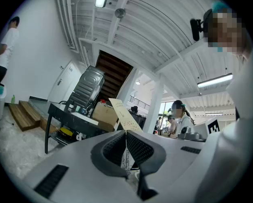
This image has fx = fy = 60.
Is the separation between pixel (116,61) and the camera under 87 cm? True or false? False
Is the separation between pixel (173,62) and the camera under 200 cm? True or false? True
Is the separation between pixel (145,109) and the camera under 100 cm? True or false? False
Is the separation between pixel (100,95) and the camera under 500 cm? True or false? True
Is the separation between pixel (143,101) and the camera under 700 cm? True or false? True
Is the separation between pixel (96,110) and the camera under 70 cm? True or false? False
